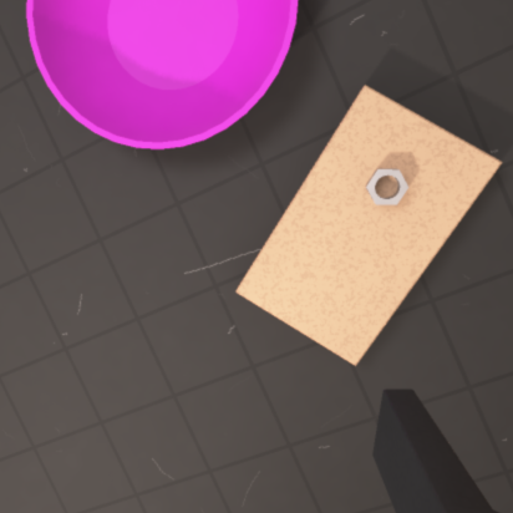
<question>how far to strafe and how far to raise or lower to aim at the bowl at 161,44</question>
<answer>1.0 centimeters to the left, 5.2 centimeters up.</answer>
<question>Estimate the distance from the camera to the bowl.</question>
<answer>31.9 centimeters.</answer>
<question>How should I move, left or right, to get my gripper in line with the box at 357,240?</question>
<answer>Right.</answer>
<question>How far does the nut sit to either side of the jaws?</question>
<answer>9.8 centimeters to the right.</answer>
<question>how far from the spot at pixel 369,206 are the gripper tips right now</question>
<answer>19.9 centimeters.</answer>
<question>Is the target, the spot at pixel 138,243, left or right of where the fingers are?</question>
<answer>Left.</answer>
